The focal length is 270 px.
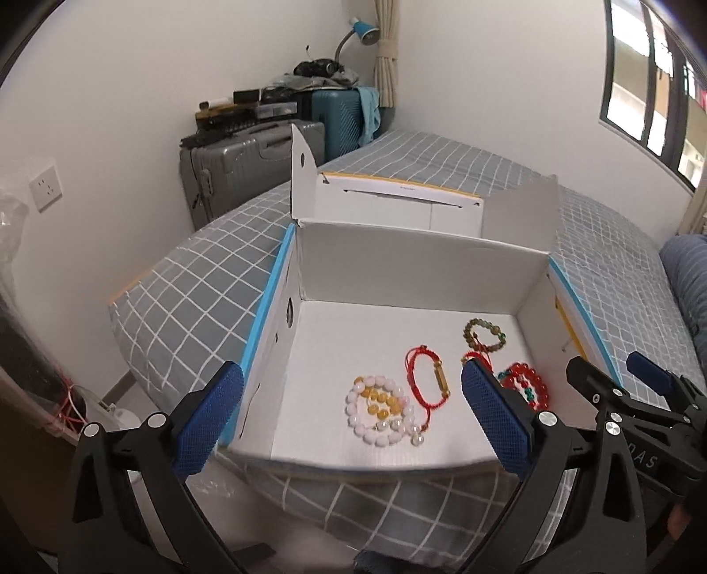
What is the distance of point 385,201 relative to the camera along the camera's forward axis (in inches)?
19.49

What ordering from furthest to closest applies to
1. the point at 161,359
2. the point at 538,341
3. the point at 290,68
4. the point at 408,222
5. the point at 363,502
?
the point at 290,68, the point at 408,222, the point at 538,341, the point at 161,359, the point at 363,502

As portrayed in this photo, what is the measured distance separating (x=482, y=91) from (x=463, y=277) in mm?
1101

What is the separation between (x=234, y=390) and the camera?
0.322 ft

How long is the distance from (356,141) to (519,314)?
92.1cm

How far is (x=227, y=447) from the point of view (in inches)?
4.69

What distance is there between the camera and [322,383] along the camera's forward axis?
274 millimetres

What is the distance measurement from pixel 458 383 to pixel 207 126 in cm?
85.3

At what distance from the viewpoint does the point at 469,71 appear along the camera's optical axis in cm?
82.0

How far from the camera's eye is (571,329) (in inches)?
9.31

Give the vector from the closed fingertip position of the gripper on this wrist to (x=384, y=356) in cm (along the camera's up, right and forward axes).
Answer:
(-4.2, 3.9, 17.3)

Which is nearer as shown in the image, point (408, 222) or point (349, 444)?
point (349, 444)

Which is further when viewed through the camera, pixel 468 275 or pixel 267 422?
pixel 468 275

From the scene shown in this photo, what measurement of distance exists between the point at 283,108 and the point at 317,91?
167mm

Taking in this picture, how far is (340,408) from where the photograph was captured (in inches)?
10.03

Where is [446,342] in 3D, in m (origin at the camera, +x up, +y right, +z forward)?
(-0.067, 0.120, 0.322)

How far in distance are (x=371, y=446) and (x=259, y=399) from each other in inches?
4.75

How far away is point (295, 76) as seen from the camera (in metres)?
0.776

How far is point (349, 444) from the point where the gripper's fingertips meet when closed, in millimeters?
149

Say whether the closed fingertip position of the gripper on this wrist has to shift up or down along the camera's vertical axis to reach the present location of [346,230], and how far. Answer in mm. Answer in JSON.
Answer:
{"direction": "up", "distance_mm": 98}

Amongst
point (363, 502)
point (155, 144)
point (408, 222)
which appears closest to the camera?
point (363, 502)

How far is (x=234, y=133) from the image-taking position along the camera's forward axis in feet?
2.065

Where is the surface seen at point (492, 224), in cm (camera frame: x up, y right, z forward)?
(12.5, 27.4, 46.2)

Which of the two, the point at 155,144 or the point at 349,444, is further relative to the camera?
the point at 155,144

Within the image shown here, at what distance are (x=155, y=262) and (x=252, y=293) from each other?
63.9cm

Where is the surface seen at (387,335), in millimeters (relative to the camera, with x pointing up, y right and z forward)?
(-56, 45, 325)

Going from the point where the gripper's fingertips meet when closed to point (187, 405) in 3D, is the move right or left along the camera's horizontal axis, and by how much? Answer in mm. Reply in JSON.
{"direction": "left", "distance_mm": 54}
